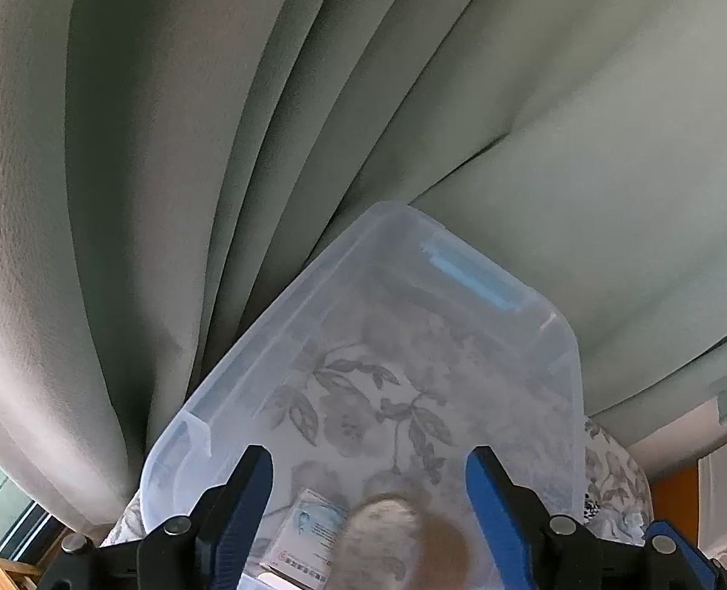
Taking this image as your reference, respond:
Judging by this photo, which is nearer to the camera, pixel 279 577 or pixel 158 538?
pixel 158 538

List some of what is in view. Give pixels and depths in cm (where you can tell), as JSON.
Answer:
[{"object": "brown tape roll", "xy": [405, 553]}, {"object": "small printed box", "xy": [308, 538], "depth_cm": 21.4}, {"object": "clear plastic container", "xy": [272, 352]}]

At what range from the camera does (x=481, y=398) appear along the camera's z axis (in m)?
0.386

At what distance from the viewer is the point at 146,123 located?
130mm

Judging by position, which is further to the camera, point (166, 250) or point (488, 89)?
point (488, 89)

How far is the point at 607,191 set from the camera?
1.022 feet

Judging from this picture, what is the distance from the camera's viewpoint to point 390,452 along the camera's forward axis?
29.9 cm

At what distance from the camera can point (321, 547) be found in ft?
0.696

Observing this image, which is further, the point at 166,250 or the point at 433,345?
the point at 433,345

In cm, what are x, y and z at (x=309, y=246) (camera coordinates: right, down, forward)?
(-5.5, -5.1, 38.2)

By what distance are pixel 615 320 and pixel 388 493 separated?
13.79 inches

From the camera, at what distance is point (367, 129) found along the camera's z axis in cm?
29.7

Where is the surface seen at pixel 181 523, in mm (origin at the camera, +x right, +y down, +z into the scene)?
(-44, 52, 68)

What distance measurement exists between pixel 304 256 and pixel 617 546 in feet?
1.205

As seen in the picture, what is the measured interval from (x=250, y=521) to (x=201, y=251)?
0.148 meters

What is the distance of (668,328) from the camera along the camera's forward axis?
1.136 feet

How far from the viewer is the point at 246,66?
130 mm

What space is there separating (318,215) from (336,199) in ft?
0.078
